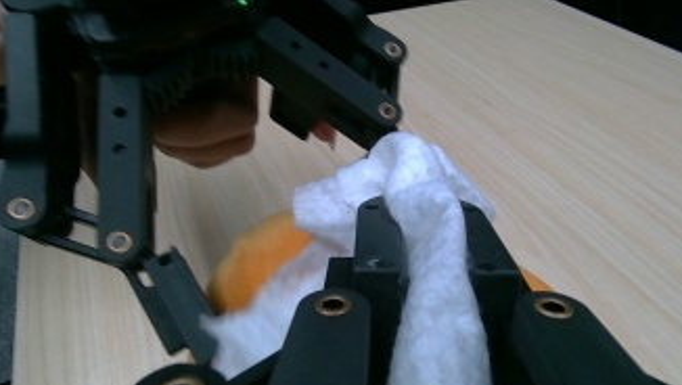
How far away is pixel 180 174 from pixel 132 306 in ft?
0.35

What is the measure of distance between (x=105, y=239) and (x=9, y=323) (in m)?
1.15

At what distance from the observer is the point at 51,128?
0.12 metres

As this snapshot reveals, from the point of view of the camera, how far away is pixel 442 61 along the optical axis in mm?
443

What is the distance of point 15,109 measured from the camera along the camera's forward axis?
118 millimetres

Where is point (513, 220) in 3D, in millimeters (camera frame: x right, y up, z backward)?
(106, -17, -272)

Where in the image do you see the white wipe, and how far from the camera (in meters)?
[429,293], 0.074 meters

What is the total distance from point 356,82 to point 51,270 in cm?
20.9

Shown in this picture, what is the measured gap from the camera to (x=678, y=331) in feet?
0.69

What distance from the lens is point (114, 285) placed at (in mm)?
243

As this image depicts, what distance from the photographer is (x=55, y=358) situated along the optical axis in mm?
213

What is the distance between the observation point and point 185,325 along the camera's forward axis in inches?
3.79

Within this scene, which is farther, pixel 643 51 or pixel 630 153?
pixel 643 51

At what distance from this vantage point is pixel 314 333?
0.210ft

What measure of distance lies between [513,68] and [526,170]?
0.550ft

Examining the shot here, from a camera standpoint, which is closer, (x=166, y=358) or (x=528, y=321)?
(x=528, y=321)

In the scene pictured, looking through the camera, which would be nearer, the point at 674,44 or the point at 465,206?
the point at 465,206

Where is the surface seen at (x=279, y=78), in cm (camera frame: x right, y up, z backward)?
(-1.9, 3.6, -14.6)
